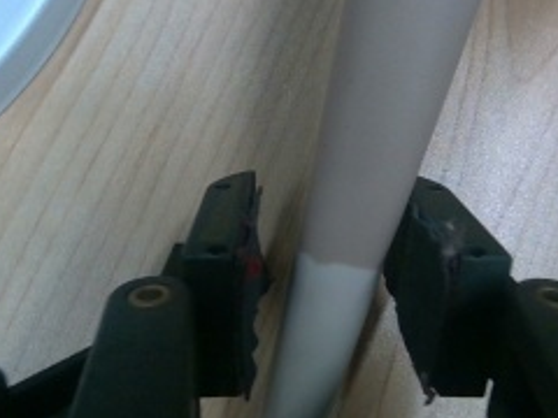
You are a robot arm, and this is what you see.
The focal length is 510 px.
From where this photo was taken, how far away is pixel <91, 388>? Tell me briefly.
Pixel <91, 388> sits 2 in from the camera.
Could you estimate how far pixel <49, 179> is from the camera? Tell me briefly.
The distance between the lens and pixel <49, 179> is 5 in.
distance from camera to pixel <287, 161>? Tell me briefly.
The depth at pixel <287, 161> is 5 in.
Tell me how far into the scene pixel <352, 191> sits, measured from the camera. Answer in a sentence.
Seen from the camera, pixel <352, 191> lies at a depth of 3 in.
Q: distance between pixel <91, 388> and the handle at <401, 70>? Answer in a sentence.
The 3D distance between pixel <91, 388> and the handle at <401, 70> comes to 2 in.
